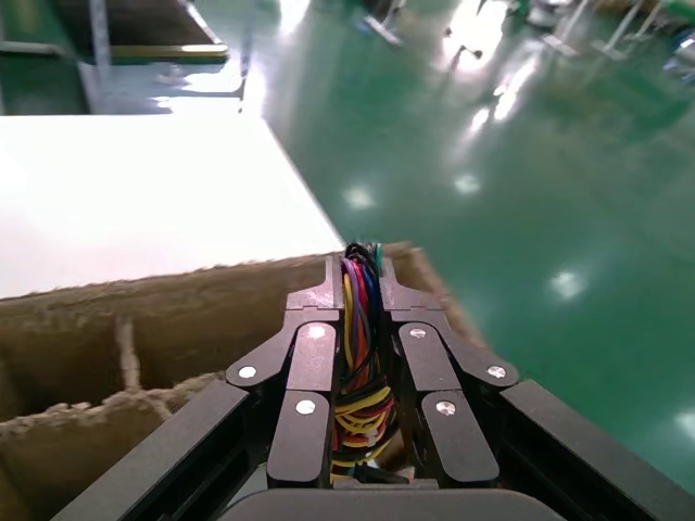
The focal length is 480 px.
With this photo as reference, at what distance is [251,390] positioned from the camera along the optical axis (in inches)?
3.72

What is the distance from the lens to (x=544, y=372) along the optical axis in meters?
1.619

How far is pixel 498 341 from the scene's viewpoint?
5.464 feet

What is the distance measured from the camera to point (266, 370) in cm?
10.0
